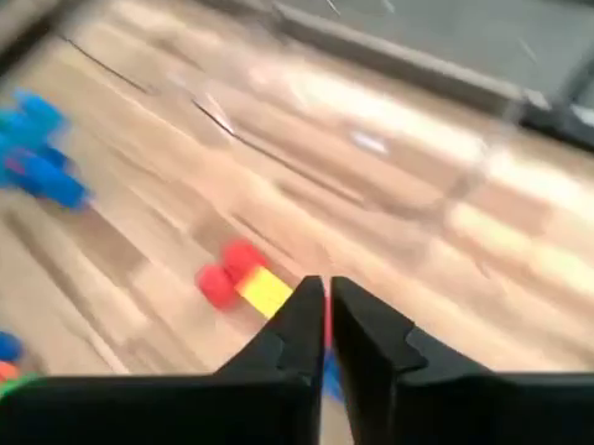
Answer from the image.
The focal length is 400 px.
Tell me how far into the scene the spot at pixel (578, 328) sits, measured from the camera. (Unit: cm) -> Its depth is about 31.0 centimeters.
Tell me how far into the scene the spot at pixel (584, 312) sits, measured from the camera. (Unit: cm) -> Its depth is about 31.3 centimeters.
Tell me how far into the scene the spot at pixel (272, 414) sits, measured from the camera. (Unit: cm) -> Its depth is about 3.6 centimeters.
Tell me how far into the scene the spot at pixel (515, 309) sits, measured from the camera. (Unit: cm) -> Its depth is about 32.5 centimeters.
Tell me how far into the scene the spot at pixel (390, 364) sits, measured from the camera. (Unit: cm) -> Its depth is about 6.1 centimeters.
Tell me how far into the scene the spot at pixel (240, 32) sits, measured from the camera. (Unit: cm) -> Its depth is about 54.5 centimeters.
